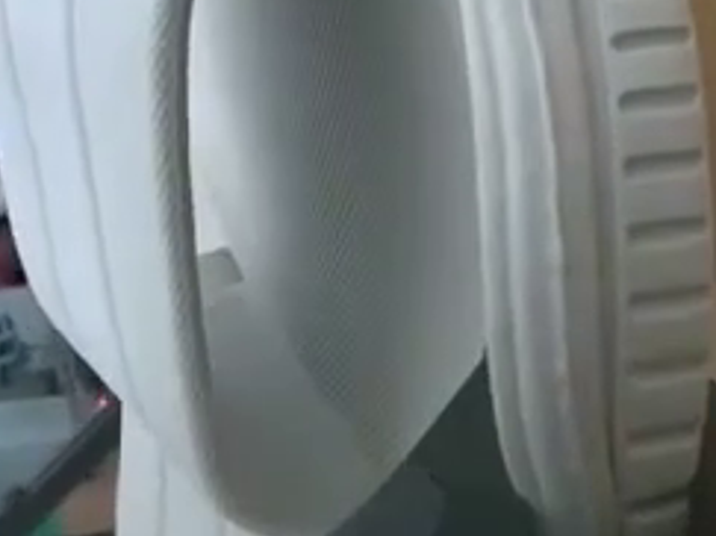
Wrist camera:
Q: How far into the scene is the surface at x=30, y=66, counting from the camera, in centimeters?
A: 14.2
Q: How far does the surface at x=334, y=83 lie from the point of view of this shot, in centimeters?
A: 14.2
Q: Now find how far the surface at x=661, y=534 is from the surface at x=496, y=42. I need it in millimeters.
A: 43
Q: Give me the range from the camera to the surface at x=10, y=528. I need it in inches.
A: 26.7
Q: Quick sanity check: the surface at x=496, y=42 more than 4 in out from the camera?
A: Nope
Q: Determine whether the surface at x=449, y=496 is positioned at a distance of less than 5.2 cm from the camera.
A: Nope
